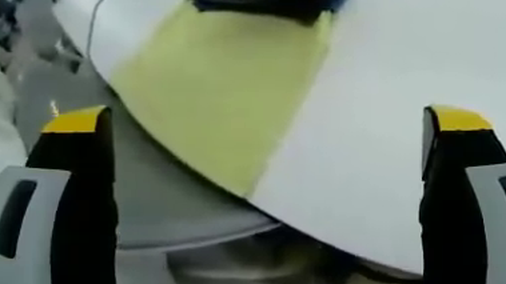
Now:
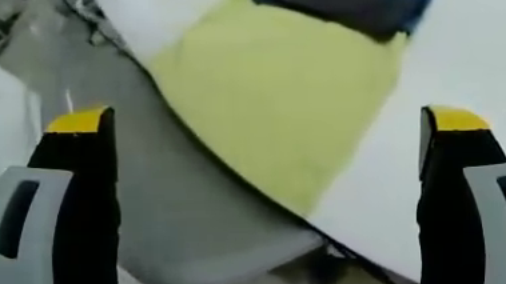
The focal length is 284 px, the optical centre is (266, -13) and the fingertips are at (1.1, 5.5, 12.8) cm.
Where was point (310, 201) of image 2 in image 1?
[252, 185]
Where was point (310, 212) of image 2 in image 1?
[252, 194]
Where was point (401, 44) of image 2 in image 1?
[334, 25]
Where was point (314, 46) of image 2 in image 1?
[257, 41]
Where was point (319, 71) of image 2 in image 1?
[258, 62]
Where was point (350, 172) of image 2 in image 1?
[288, 154]
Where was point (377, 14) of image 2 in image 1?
[311, 1]
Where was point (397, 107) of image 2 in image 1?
[333, 86]
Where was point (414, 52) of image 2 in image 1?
[351, 33]
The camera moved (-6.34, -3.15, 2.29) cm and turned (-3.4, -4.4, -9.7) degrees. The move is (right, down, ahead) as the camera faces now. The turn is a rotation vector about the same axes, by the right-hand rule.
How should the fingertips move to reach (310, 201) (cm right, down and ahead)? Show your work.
In image 1: (252, 185)
Lens distortion: too large to triangulate
Depth ≈ 20.6 cm
Right of the camera ≈ 4.1 cm
Down from the camera ≈ 19.9 cm
Offset = (right, down, depth) − fingertips = (4.1, 19.9, 20.6) − (1.1, 5.5, 12.8) = (3.0, 14.4, 7.8) cm
Between the fingers? no
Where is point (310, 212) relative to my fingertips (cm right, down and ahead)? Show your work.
In image 1: (252, 194)
Lens distortion: too large to triangulate
Depth ≈ 19.8 cm
Right of the camera ≈ 4.1 cm
Down from the camera ≈ 20.8 cm
Offset = (right, down, depth) − fingertips = (4.1, 20.8, 19.8) − (1.1, 5.5, 12.8) = (3.0, 15.3, 7.0) cm
Between the fingers? no
